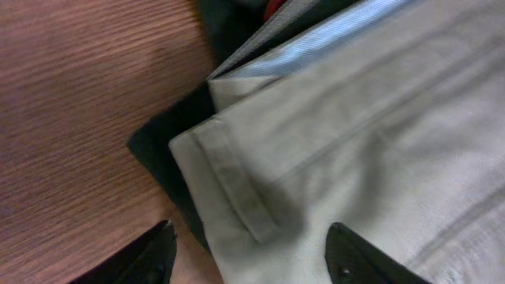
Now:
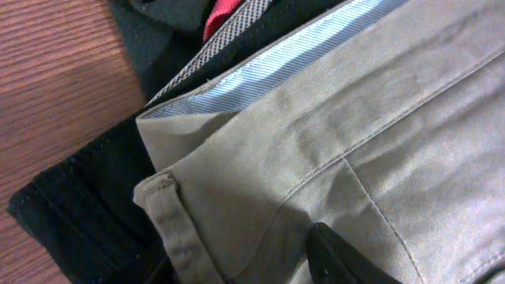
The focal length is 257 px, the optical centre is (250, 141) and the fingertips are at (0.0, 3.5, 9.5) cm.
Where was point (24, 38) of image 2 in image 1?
[125, 11]
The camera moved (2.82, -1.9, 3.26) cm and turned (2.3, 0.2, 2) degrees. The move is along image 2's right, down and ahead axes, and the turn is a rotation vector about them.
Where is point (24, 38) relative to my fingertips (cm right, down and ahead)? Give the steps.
Match in image 1: (125, 11)
Lens distortion: small
Corrected for the turn = (125, 11) rotated by (-2.3, -0.2, -2) degrees = (122, 28)
Shift in x = 122 - 24 = 98 px
Pixels from centre = 122 - 250 = -128 px
Depth = (focal length * move right - pixels from centre * move ahead) / shift = (257 * 2.82 - (-128) * 3.26) / 98 = (724.74 - (-417.28)) / 98 = 1142.02 / 98 = 11.7 cm
Right of the camera = (x - centre x) * depth / focal length = (24 - 250) * 11.7 / 257 = -10.3 cm
Down from the camera = (y - centre y) * depth / focal length = (38 - 141) * 11.7 / 257 = -4.7 cm
From the fingertips = (right, down, depth) - fingertips = (-10.3, -4.7, 11.7) - (0.0, 3.5, 9.5) = (-10.3, -8.2, 2.2) cm
Between the fingers? no
